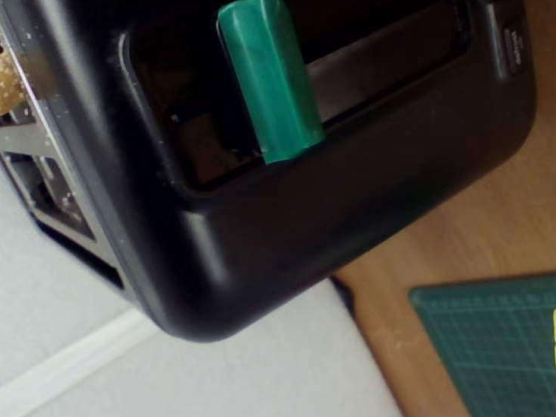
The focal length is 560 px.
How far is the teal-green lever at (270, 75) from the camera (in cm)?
20.8
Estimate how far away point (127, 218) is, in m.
0.233
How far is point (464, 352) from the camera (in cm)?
54.7
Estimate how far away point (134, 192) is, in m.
0.225
